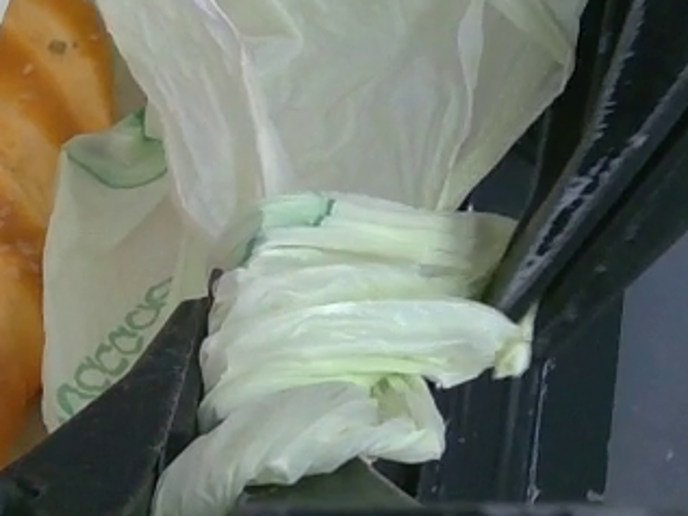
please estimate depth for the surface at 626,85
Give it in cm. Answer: Its depth is about 12.6cm.
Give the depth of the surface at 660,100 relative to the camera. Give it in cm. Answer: Roughly 12.5cm from the viewpoint.
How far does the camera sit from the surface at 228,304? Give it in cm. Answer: Roughly 11.6cm from the viewpoint.
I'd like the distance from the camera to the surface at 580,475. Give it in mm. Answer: I'd say 435mm.
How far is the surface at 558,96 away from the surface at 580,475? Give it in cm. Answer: I get 31.2cm.
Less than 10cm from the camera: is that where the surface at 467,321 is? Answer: Nope
